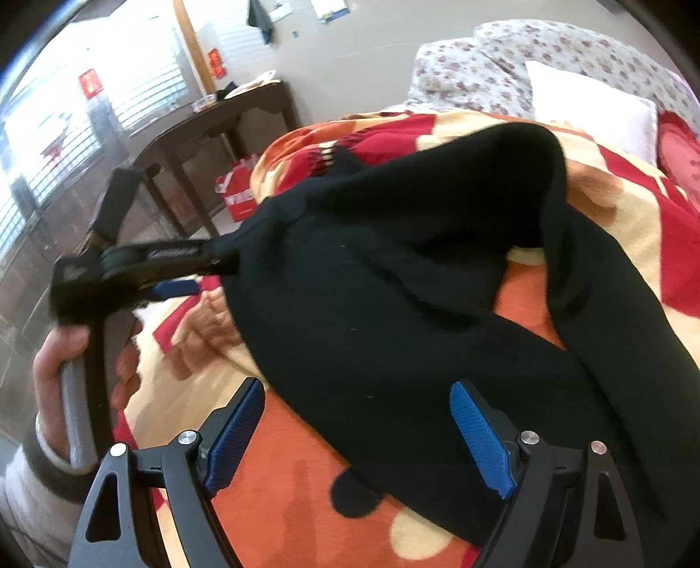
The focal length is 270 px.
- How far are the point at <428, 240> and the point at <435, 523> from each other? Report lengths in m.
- 0.201 m
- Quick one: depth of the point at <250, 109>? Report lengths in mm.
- 1129 mm
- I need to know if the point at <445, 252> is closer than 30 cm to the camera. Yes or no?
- Yes
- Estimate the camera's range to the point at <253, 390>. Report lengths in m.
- 0.097 m
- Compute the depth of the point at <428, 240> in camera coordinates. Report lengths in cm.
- 21.0 cm
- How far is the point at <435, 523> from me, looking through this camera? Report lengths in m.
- 0.108 m
